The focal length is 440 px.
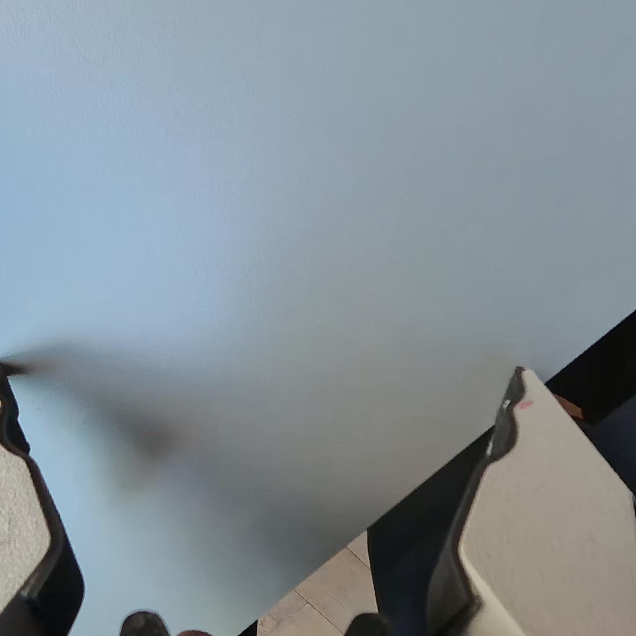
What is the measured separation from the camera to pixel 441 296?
0.143 metres

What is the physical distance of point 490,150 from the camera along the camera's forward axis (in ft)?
0.464

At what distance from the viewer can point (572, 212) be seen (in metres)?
0.146

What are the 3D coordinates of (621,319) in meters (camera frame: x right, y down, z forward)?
(0.091, 0.004, 0.151)

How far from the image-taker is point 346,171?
0.447ft

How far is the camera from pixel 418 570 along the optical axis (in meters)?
0.149

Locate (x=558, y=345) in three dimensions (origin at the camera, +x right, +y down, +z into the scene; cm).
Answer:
(7.3, 1.1, 14.9)

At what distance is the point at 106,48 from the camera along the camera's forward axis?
12.4cm

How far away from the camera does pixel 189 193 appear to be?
0.426 ft

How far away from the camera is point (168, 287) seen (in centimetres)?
13.1

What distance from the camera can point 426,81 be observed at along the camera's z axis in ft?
0.451

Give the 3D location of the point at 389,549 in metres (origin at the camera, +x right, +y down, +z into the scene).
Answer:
(0.025, 0.085, 0.152)
